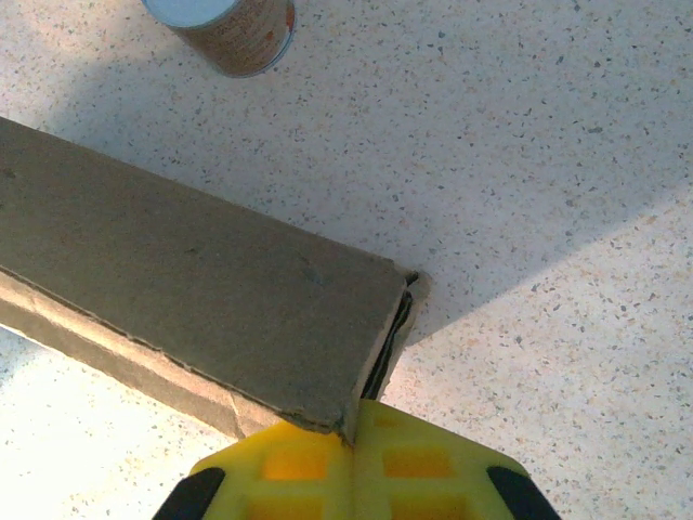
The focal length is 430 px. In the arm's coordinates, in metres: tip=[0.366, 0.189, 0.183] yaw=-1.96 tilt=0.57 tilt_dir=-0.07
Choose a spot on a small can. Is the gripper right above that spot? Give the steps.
Small can: pixel (242, 37)
Spot straight below the gripper: (408, 341)
Gap right in the picture ≈ -0.091 m
Gap up in the picture ≈ 0.181 m
Picture right, in the arm's axes = (cos(yaw), sin(yaw)) = (cos(-1.96), sin(-1.96)) = (-0.379, -0.925)
Picture up, in the arm's axes = (-sin(yaw), cos(yaw)) = (0.925, -0.379)
Move = gap right × picture right + gap up × picture up = -0.091 × (-0.379, -0.925) + 0.181 × (0.925, -0.379) = (0.202, 0.016) m
Target = tip + move = (0.366, 0.189) + (0.202, 0.016) = (0.568, 0.205) m
Length of the move = √(0.202² + 0.016²) = 0.203 m
Lined up (within 0.02 m)? 0.203 ≥ 0.02, so no
